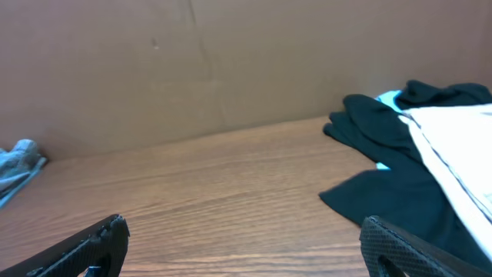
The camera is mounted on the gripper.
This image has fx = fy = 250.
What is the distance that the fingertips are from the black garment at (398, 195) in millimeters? 302
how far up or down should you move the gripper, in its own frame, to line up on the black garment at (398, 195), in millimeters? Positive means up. -128
